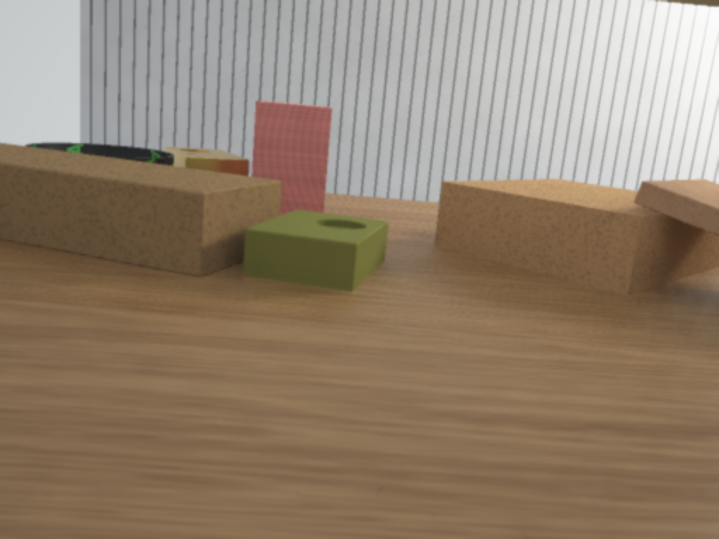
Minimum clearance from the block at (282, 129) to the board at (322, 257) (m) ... 0.074 m
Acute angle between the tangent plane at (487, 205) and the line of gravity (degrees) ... 0 deg
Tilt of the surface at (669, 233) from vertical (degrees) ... 0 deg
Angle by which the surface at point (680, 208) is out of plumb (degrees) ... 0 deg
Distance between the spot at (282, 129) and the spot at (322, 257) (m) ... 0.151 m
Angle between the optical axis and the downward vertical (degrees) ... 77 deg
